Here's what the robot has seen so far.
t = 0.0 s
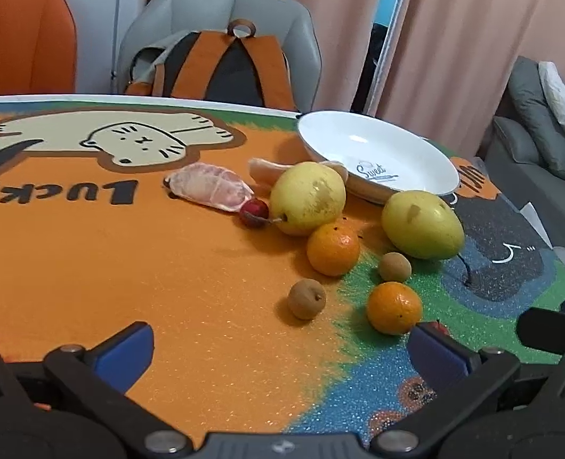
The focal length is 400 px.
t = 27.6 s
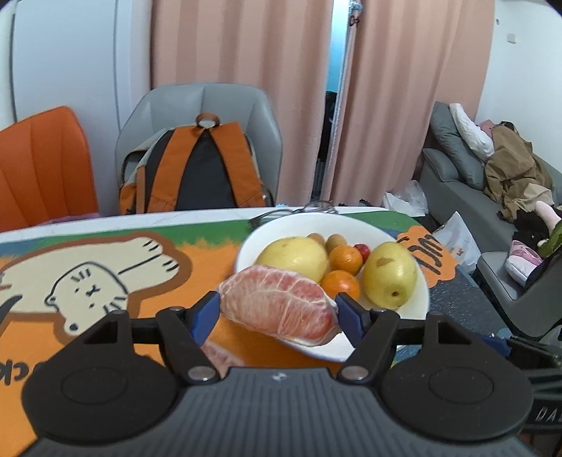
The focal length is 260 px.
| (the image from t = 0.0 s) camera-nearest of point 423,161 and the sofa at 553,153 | point 423,161 |
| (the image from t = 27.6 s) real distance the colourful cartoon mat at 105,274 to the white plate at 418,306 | 14 in |
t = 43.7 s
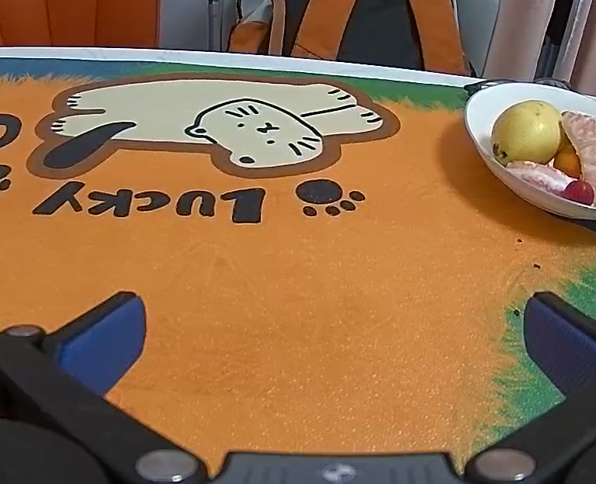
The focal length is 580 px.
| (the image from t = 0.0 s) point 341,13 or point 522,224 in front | point 522,224 |
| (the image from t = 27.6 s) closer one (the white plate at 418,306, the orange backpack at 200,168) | the white plate |
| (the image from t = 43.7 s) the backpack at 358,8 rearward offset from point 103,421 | 29 in |
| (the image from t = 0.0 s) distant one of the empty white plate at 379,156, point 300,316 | the empty white plate at 379,156 |
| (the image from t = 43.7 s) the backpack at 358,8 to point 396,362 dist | 25 in |
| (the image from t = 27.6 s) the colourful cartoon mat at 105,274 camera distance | 11 in |
